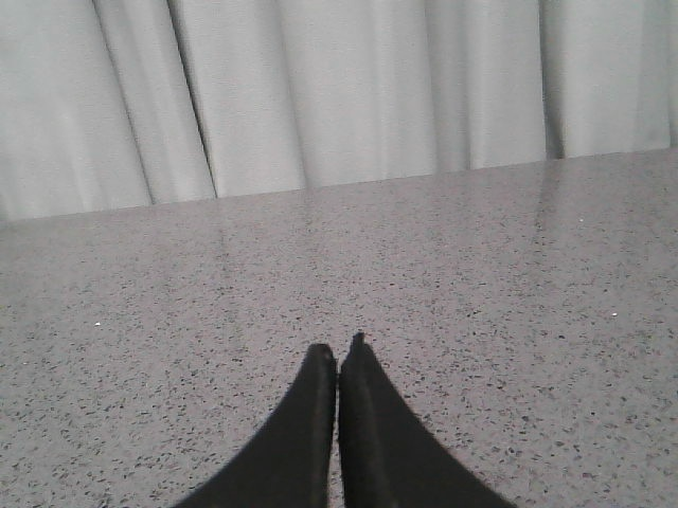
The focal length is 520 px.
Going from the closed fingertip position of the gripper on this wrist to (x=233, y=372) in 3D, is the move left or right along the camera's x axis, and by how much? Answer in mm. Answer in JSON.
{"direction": "left", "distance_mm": 58}

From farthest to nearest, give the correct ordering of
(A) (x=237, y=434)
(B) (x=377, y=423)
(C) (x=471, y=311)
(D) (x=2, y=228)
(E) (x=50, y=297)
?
(D) (x=2, y=228)
(E) (x=50, y=297)
(C) (x=471, y=311)
(A) (x=237, y=434)
(B) (x=377, y=423)

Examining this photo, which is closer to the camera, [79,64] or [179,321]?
[179,321]

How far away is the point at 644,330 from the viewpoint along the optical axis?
0.292 meters

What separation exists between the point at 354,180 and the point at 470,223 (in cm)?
19.2

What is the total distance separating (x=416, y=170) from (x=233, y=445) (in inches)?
17.04

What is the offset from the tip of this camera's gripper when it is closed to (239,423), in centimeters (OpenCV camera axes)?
(-4.7, 5.8, 13.4)

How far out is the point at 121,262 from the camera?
0.451m

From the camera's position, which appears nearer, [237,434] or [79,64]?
[237,434]

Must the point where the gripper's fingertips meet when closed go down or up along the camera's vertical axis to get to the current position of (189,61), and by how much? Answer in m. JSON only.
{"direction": "up", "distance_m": 0.208}

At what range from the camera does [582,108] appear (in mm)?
611

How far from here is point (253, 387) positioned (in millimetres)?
274

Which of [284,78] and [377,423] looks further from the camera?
[284,78]

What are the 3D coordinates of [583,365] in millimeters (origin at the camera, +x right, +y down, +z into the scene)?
(124, 68, 268)

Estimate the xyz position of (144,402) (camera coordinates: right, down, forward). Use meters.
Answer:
(-0.101, 0.088, 0.272)

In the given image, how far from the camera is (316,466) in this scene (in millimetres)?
69

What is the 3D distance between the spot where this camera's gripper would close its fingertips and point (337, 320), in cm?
21.5

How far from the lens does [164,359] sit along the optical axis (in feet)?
1.009

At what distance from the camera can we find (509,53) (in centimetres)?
57.2

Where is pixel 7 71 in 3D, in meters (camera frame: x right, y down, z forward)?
(-0.329, -0.160, 0.522)

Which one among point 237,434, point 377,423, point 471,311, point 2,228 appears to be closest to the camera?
point 377,423

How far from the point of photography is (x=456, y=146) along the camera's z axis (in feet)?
2.044

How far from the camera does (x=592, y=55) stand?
58.8 centimetres

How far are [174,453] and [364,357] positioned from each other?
0.171m

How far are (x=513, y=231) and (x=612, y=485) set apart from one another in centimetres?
26.0

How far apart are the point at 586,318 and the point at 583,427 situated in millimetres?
94
